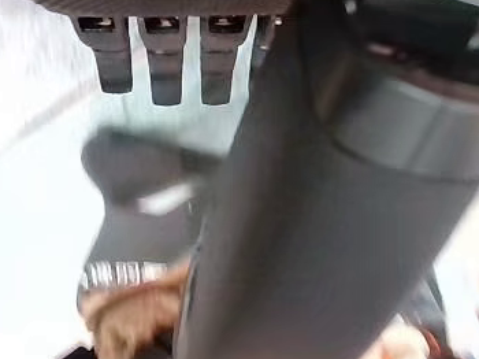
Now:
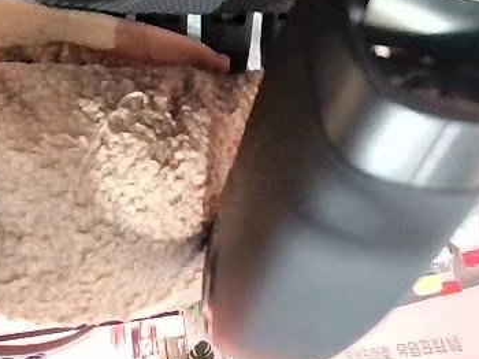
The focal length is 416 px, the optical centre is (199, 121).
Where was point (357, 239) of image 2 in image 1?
moved
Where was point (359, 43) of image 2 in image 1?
on the gripper
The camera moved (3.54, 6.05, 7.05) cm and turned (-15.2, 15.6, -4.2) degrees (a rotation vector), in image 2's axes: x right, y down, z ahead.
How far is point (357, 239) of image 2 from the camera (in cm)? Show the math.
In image 1: it moved, so can't triangulate
Depth ≈ 6.7 cm
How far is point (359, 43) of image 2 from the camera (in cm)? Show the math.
In image 1: it moves with the camera, so can't triangulate
Depth ≈ 5.6 cm
